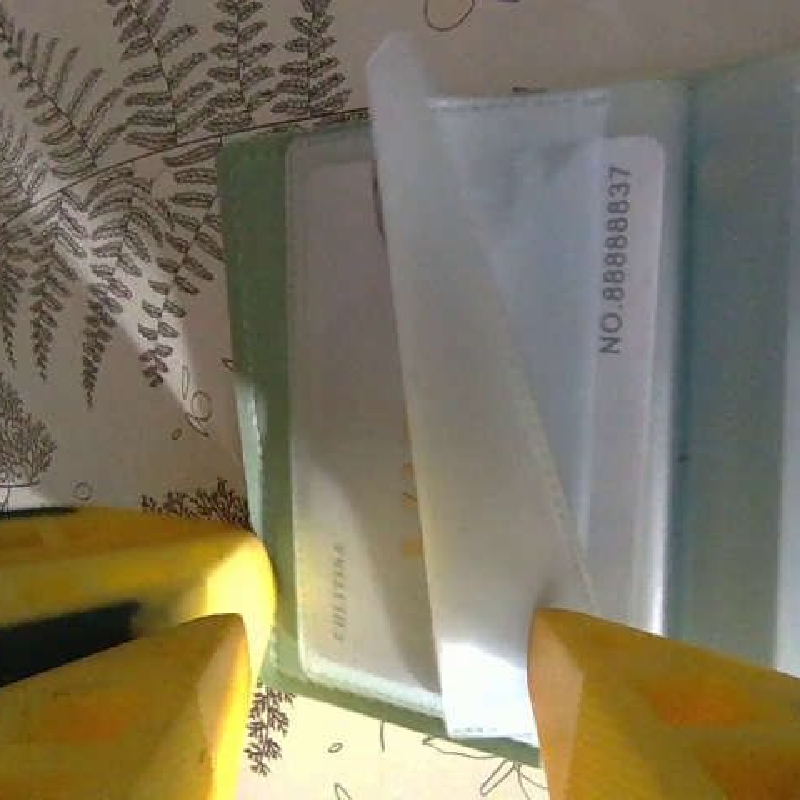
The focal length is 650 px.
**Question:** I want to touch the numbered card located at (632, 234). How should I move, in my own frame (cm)?
**Answer:** 3.4 to the right / 5.4 up / 2.1 forward

